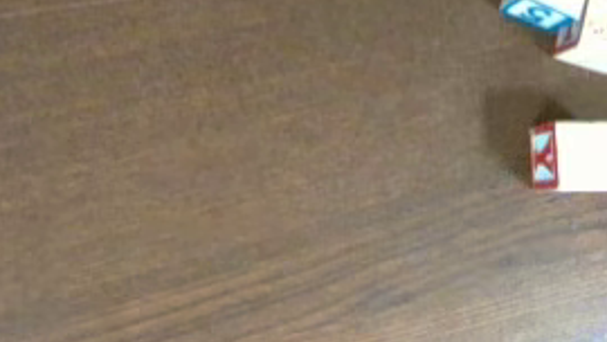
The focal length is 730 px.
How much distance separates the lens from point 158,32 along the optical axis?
1.131 ft

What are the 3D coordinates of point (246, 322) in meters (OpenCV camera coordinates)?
(-0.026, 0.069, 0.343)

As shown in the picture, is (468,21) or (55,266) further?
(468,21)

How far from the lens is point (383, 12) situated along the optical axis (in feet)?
1.170

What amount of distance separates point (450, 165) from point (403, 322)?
7.7cm

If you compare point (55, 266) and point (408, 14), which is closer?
point (55, 266)

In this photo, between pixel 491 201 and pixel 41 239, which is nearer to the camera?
pixel 41 239

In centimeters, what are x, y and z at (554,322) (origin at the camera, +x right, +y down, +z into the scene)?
(11.9, 7.1, 35.8)

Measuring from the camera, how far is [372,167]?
35.2 cm

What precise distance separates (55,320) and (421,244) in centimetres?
17.2

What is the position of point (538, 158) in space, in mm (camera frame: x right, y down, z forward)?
(112, -7, 351)

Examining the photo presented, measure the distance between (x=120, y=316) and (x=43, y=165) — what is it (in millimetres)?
77

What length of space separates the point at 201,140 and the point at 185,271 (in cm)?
6.0

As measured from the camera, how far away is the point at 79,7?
341 millimetres

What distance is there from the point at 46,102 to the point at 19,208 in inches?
1.97

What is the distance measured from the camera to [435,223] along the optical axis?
0.355 metres

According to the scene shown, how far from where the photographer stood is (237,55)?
0.348 m

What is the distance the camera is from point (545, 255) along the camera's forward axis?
0.360 meters

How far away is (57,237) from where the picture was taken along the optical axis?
1.102 feet

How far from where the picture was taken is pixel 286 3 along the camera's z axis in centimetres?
35.2

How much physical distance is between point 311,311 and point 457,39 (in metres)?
0.149
